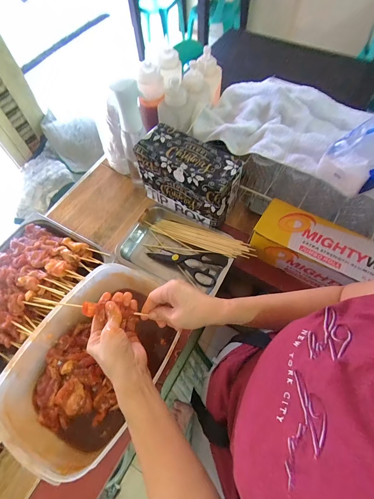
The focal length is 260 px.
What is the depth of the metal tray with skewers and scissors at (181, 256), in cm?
63.5
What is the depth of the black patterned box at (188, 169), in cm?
63.1
